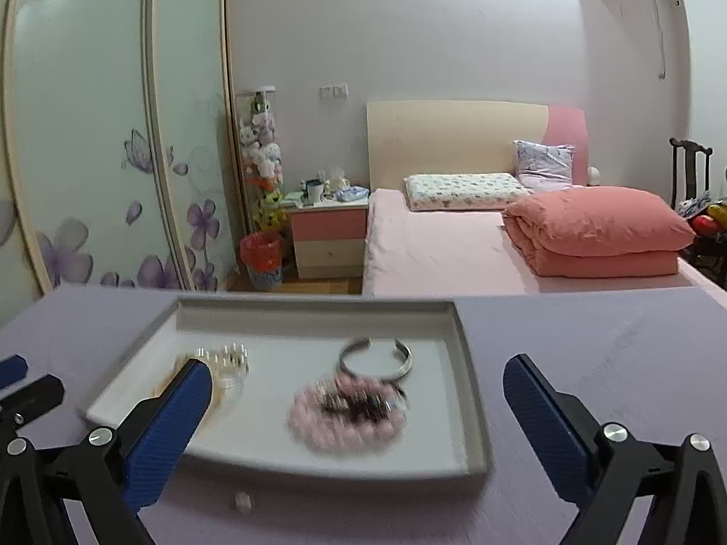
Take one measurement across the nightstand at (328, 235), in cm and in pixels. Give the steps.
Physical span ≈ 46.8 cm
Opposite edges: (327, 199), (330, 277)
Span in the image = √((330 - 327)² + (277 - 199)²) = 78 px
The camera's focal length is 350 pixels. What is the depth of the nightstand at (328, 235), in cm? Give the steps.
Depth = focal length × physical span / span in the image = 350 × 46.8 / 78 = 210.0 cm
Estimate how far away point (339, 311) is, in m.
0.375
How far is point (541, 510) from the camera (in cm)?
16.1
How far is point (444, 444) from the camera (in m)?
0.229
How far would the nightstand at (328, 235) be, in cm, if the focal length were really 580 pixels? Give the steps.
Depth = focal length × physical span / span in the image = 580 × 46.8 / 78 = 348.0 cm
